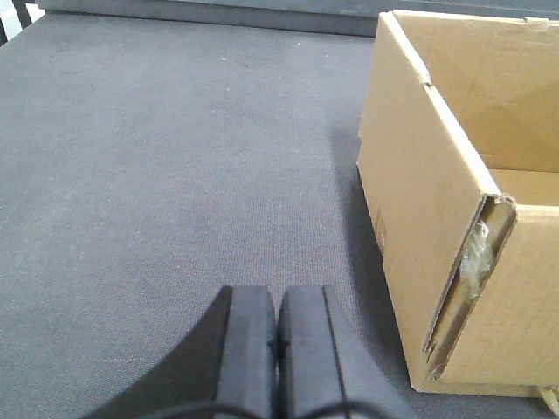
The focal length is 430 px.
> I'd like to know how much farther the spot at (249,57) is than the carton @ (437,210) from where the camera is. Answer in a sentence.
Relative to the carton @ (437,210), the spot at (249,57) is further back by 54.6 cm.
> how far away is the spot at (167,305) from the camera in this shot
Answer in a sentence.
The spot at (167,305) lies at roughly 37.9 cm from the camera.
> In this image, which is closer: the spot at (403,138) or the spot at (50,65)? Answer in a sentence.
Of the spot at (403,138) and the spot at (50,65), the shallower in depth is the spot at (403,138).
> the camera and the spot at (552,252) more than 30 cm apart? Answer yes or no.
No
